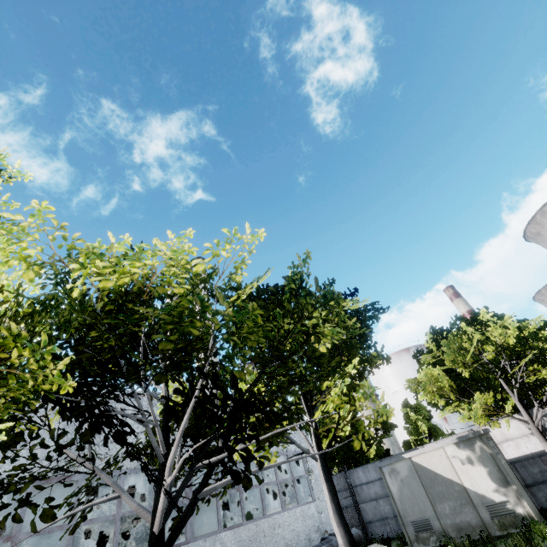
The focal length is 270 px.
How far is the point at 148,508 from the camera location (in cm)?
963

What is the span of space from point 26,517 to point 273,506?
2144 cm

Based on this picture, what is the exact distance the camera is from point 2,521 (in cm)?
475

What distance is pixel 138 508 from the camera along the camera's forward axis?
483 centimetres

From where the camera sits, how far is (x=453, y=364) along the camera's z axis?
1226 centimetres

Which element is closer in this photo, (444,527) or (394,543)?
(444,527)

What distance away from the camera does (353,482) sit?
60.7ft

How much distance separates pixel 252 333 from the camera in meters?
5.51

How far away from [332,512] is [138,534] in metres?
17.2

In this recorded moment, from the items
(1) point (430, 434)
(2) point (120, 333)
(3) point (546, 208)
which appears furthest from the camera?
(3) point (546, 208)

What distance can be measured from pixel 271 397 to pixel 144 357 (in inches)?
98.8

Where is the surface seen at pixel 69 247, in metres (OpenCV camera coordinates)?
(-3.65, -0.47, 4.89)

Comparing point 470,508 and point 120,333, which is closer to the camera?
point 120,333

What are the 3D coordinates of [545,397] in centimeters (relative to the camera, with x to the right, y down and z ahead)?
(1086, 496, 1091)

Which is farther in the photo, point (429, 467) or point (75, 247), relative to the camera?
point (429, 467)

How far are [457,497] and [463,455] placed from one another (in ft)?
5.71

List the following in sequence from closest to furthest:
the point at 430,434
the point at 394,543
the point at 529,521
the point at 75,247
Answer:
the point at 75,247, the point at 529,521, the point at 394,543, the point at 430,434

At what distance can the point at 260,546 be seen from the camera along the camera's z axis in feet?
38.1

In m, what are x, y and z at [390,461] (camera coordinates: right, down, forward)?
(6.09, 9.79, 14.27)

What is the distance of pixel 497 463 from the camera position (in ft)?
38.5

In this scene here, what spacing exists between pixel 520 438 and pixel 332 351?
12.7m

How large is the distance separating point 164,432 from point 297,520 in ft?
41.2

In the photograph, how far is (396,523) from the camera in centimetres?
1622
